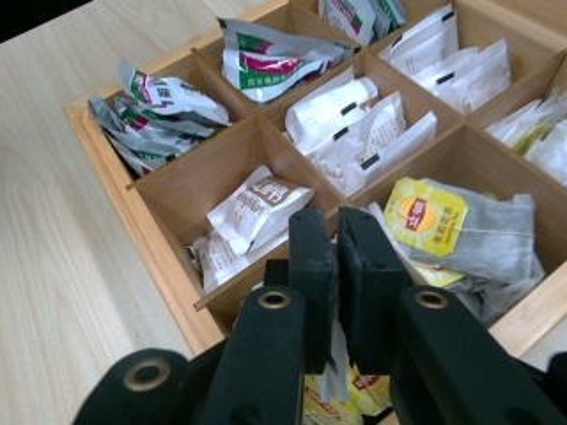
**Pretend the robot grabs the tea bag located at column 250, row 216 and brings it to the yellow label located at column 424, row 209. Does the gripper carry it left or right in the frame?**
Right.

**In terms of width, is the yellow label smaller than 2.7 in? Yes or no?**
Yes.

